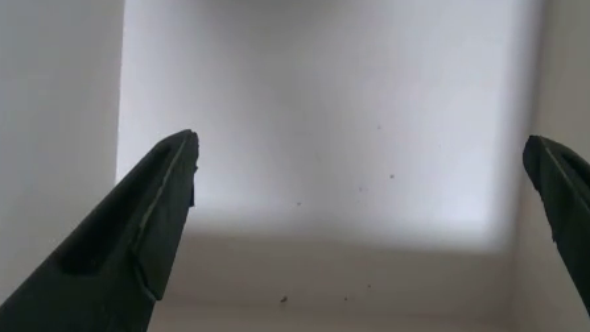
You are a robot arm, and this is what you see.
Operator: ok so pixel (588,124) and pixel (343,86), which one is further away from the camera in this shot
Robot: Pixel (343,86).
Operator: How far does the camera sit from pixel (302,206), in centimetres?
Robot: 35.5 cm.
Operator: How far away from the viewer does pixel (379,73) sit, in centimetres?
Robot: 33.8 cm.
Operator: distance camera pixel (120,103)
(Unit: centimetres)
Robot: 34.3 cm.
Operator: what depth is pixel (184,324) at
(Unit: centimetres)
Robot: 32.9 cm.
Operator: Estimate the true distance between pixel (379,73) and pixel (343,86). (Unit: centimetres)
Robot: 3.0 cm.
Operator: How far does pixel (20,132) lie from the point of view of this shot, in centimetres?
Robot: 23.3 cm.
